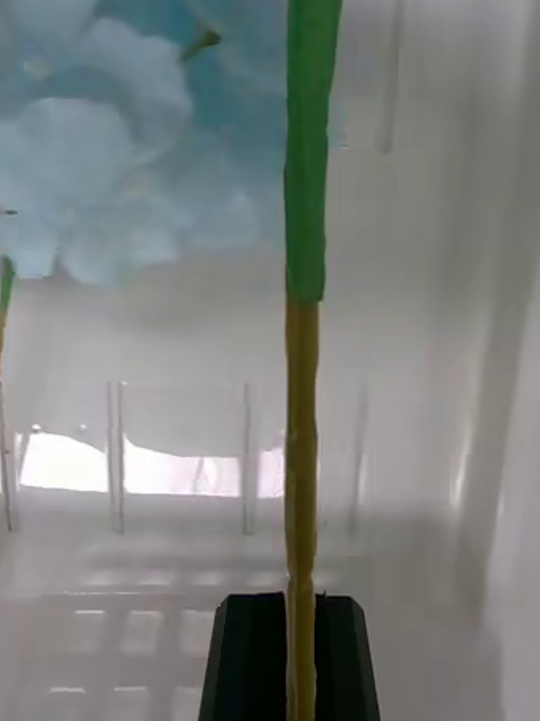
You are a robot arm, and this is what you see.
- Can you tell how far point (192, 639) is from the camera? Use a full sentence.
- Point (192, 639) sits 0.296m from the camera.
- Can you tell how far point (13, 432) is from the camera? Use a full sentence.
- The distance between the lens and point (13, 432) is 0.291m.
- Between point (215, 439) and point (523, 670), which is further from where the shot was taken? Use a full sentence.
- From the camera's viewpoint, the farther of point (523, 670) and point (215, 439) is point (523, 670).
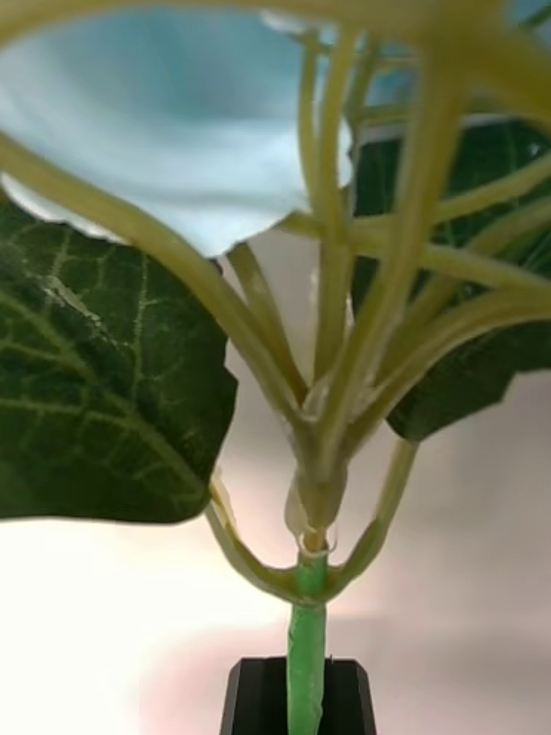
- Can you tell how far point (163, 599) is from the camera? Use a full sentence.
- Point (163, 599) sits 0.120m from the camera.
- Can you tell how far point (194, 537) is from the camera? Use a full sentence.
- The distance between the lens and point (194, 537) is 0.116m.
